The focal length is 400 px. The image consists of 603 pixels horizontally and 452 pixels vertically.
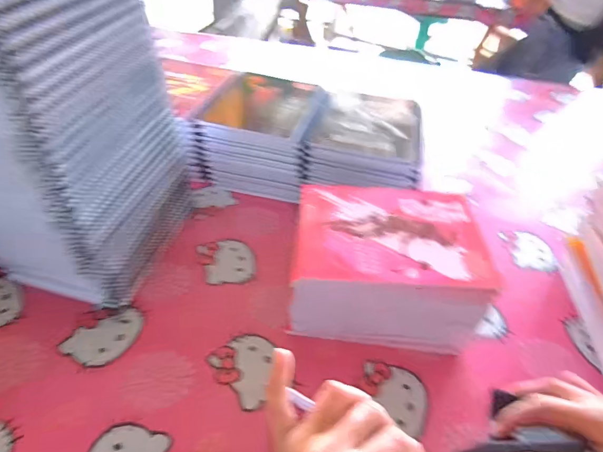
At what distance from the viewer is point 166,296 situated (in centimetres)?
48.4

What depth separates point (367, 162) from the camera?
0.555 metres

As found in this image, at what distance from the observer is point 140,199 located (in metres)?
0.456

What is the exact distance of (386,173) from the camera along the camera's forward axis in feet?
1.816

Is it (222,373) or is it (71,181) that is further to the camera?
(222,373)

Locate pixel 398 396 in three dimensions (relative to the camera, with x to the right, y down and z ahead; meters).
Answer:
(0.101, 0.177, 0.413)

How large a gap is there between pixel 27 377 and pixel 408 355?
0.398 metres

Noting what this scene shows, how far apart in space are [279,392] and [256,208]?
0.395 metres

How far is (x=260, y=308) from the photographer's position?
484mm

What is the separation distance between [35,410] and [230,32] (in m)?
2.417

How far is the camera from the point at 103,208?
1.294ft

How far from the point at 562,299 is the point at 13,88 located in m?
0.624

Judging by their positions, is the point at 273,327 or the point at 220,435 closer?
the point at 220,435

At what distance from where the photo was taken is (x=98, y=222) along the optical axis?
39.3 cm

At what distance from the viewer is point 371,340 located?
17.72 inches

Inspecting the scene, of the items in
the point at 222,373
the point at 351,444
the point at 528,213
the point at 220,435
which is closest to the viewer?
the point at 351,444

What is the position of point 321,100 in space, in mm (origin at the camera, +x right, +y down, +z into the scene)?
(33, -203, 643)

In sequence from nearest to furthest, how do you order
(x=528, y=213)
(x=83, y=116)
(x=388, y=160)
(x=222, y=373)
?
1. (x=83, y=116)
2. (x=222, y=373)
3. (x=388, y=160)
4. (x=528, y=213)

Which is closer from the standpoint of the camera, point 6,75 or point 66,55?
point 6,75

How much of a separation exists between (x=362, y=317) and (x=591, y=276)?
28.6 centimetres

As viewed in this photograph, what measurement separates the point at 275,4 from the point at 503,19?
4.144 ft

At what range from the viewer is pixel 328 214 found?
17.66 inches

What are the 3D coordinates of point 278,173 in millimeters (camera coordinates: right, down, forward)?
(-36, -81, 609)
